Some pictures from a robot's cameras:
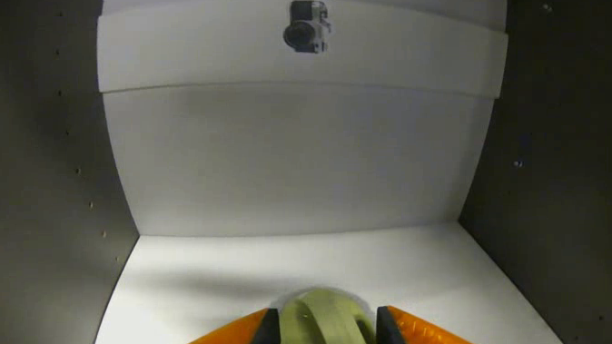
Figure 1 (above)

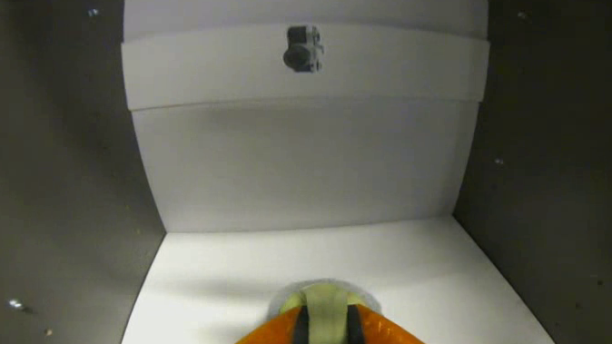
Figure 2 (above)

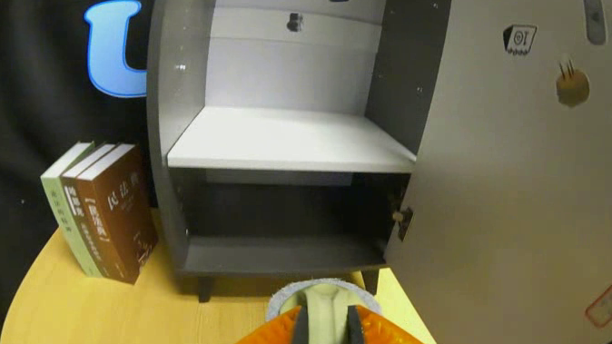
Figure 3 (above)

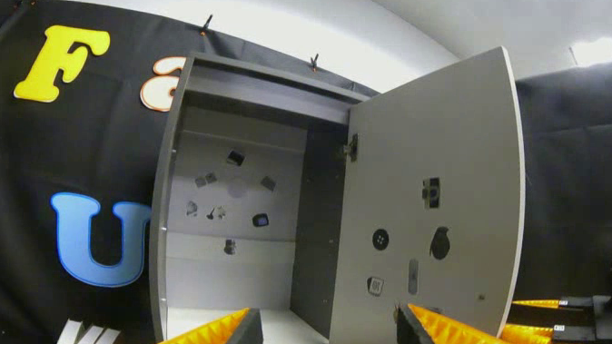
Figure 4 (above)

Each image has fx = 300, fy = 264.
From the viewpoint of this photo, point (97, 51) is 730 mm away.
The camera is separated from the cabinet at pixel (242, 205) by 785 mm.
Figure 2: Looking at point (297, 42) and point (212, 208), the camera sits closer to point (297, 42).
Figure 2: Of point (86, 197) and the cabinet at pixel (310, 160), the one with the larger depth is the cabinet at pixel (310, 160).
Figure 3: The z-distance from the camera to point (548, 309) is 162 mm.
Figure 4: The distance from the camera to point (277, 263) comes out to 795 mm.
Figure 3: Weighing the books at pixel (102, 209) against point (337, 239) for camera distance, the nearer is the books at pixel (102, 209).
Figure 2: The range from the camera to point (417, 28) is 223 mm.
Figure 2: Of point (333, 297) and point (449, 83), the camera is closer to point (333, 297).
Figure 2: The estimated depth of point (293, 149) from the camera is 278 mm.
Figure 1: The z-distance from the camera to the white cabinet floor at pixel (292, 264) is 242 mm.
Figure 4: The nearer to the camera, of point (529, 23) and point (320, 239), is point (320, 239).
